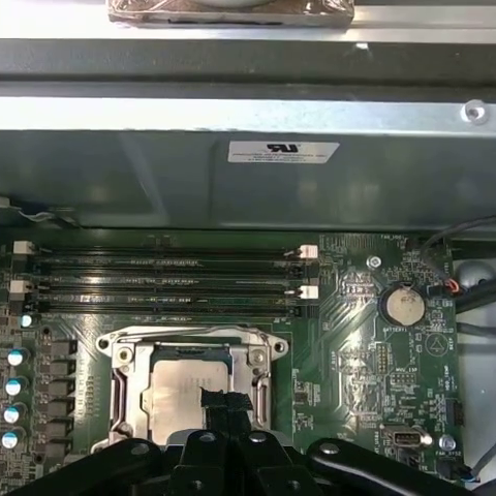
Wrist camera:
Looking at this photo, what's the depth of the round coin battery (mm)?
approx. 217 mm
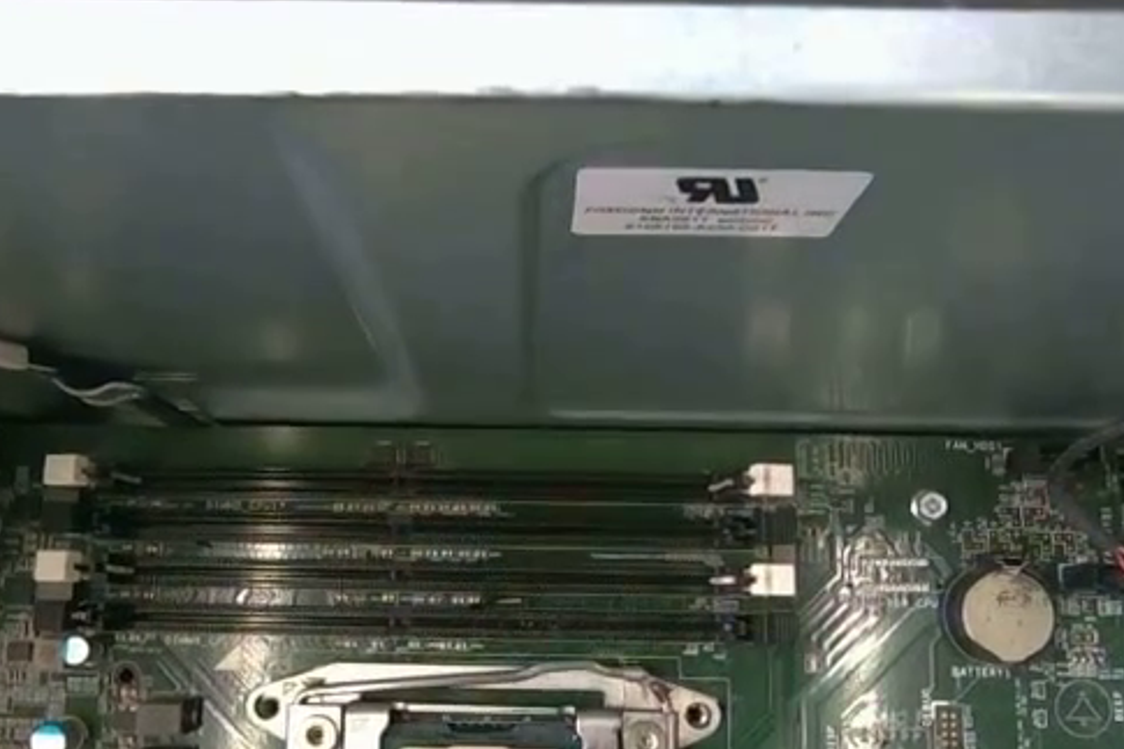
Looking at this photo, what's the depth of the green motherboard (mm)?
approx. 202 mm
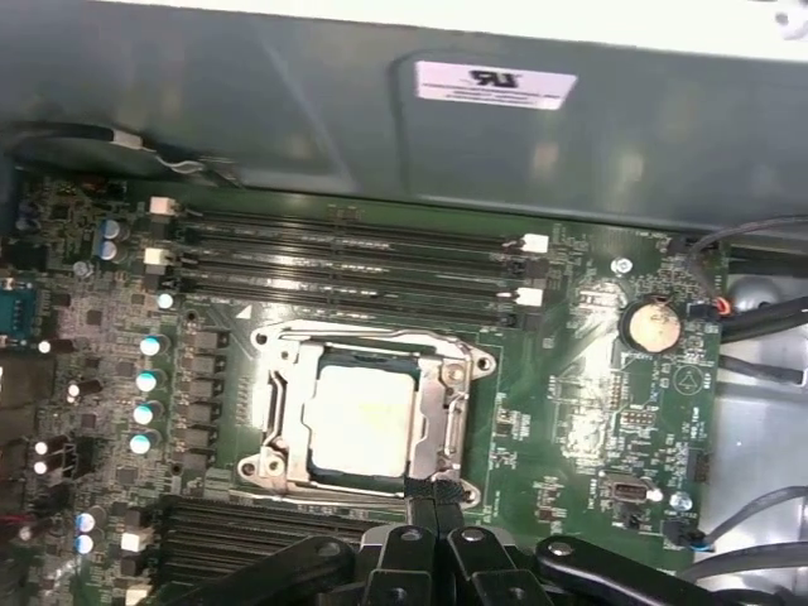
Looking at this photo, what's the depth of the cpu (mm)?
approx. 205 mm
